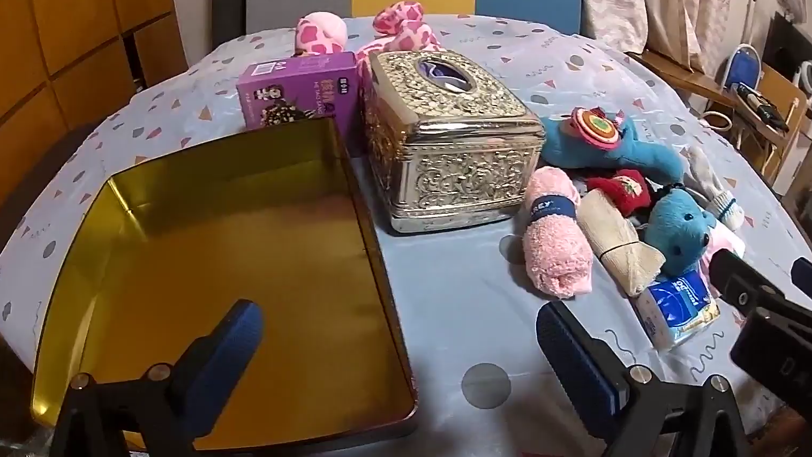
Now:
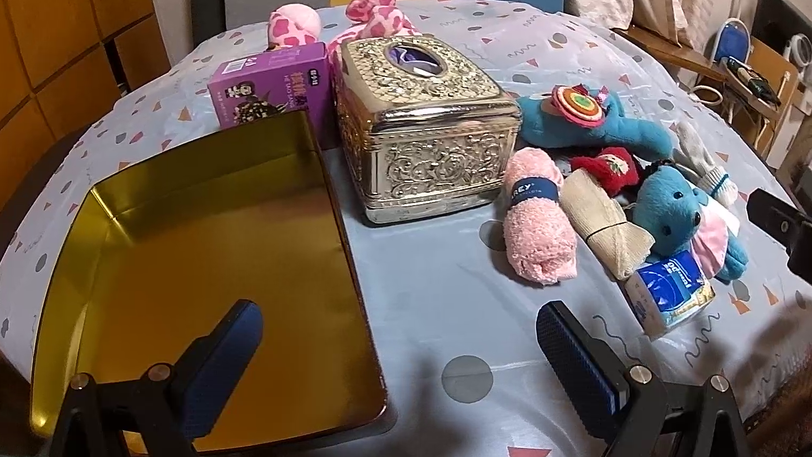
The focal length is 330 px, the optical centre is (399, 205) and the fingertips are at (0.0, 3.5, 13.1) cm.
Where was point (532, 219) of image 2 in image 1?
[551, 234]
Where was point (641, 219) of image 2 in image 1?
[652, 239]
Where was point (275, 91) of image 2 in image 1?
[303, 96]
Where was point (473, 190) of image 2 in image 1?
[495, 205]
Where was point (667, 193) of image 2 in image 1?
[677, 215]
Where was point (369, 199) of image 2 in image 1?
[395, 208]
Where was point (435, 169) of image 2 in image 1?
[462, 182]
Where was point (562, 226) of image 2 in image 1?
[579, 243]
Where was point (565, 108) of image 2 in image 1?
[584, 130]
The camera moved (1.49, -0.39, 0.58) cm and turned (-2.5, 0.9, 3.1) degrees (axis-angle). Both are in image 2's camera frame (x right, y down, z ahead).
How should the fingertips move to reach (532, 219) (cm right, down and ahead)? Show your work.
Match in image 1: (551, 234)
Lens distortion: too large to triangulate
Depth ≈ 21.8 cm
Right of the camera ≈ 9.3 cm
Down from the camera ≈ 1.0 cm
Offset = (right, down, depth) - fingertips = (9.3, 1.0, 21.8) - (0.0, 3.5, 13.1) = (9.3, -2.5, 8.7) cm
Between the fingers? no
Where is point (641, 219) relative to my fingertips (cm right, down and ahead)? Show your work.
Match in image 1: (652, 239)
Lens distortion: too large to triangulate
Depth ≈ 22.6 cm
Right of the camera ≈ 20.7 cm
Down from the camera ≈ 1.2 cm
Offset = (right, down, depth) - fingertips = (20.7, 1.2, 22.6) - (0.0, 3.5, 13.1) = (20.7, -2.3, 9.5) cm
Between the fingers? no
